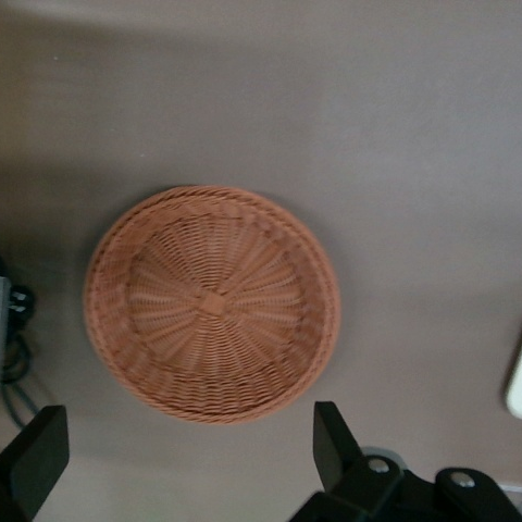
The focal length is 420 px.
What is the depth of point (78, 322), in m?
0.558
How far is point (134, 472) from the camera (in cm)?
62.0
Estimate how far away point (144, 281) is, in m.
0.523
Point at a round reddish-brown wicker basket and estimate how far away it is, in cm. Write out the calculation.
Pixel: (214, 309)
Edges: (123, 215), (301, 392)
Apparent size = √((301 − 123)² + (392 − 215)²) = 251 px
Real size ≈ 29.3 cm
Distance from the camera = focal length × real size / apparent size = 420 × 29.3 / 251 = 49.0 cm
